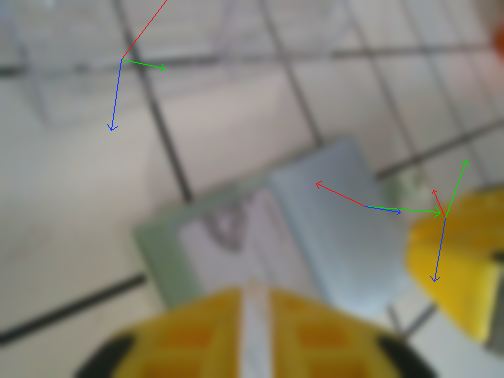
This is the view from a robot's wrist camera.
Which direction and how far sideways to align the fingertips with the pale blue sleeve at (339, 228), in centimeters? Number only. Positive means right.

4.8

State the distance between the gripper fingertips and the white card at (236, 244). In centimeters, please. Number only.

5.6

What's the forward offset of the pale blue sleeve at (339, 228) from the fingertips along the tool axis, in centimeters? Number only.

8.1

